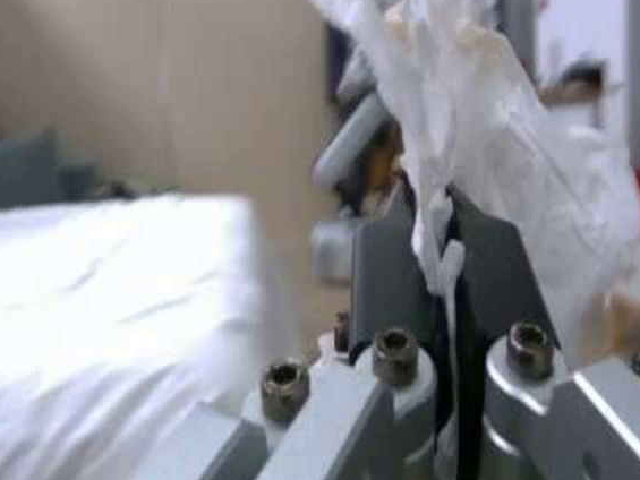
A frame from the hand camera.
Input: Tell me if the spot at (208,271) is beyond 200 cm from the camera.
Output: nope
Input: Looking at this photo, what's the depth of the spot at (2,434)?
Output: 59.7 cm
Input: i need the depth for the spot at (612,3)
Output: 339.4 cm
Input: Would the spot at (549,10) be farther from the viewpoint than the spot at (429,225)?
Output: yep
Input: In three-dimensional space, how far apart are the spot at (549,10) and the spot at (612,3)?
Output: 71.5 cm
